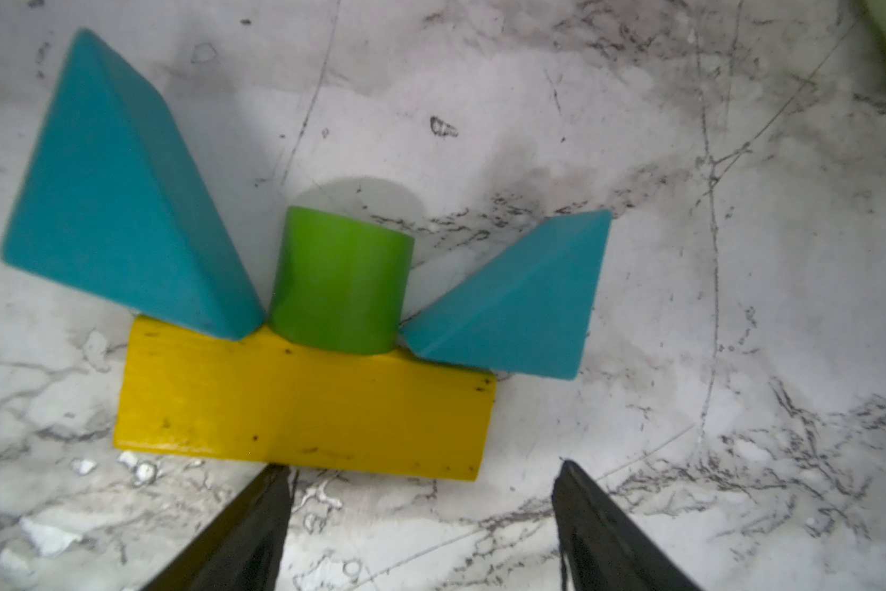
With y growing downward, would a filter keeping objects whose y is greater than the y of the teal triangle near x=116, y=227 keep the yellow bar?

Yes

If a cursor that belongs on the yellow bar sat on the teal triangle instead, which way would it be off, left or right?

Left

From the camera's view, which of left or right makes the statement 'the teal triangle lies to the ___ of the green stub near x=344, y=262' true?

Left

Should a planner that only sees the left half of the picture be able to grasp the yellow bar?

Yes

